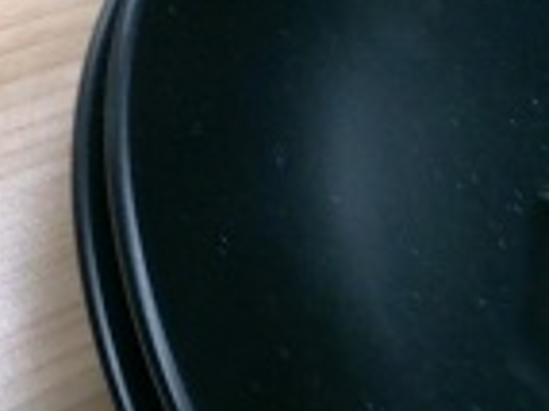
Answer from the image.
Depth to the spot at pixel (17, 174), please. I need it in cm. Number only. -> 15.7
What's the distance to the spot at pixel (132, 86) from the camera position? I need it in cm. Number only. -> 12.7
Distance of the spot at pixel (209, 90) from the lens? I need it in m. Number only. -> 0.143
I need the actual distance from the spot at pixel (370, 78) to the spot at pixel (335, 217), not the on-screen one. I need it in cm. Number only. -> 3.2
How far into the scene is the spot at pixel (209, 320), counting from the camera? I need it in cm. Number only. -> 12.7
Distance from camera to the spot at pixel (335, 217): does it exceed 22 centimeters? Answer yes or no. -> No.
